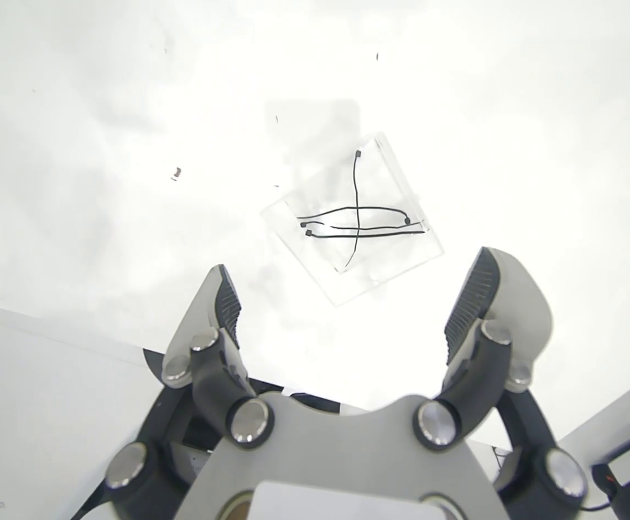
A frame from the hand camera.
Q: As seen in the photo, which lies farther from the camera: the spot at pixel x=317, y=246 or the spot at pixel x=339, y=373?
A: the spot at pixel x=339, y=373
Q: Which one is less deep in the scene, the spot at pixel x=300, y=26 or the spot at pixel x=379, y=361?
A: the spot at pixel x=300, y=26
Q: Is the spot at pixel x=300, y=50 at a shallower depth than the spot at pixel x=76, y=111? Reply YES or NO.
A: YES
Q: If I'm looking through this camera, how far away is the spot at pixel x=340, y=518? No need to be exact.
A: ~5 cm
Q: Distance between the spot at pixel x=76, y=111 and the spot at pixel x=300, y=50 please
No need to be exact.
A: ~17 cm
